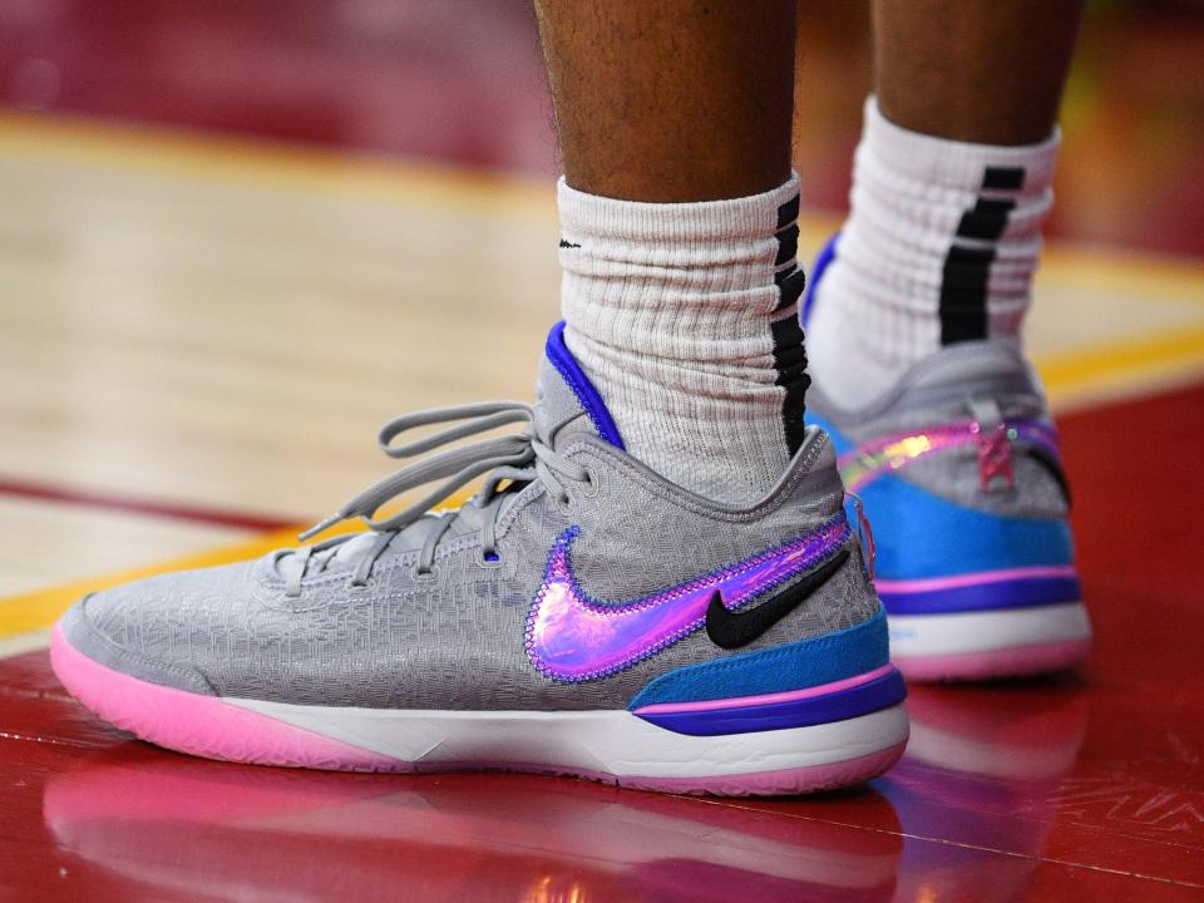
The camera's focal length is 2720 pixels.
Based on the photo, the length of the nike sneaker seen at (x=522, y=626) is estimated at 31cm.
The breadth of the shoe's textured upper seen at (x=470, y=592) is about 13cm.
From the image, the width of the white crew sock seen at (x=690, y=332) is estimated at 8cm.
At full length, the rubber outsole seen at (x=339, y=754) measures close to 31cm.
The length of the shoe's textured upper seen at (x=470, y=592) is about 28cm.
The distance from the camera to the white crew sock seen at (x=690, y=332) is 99cm.
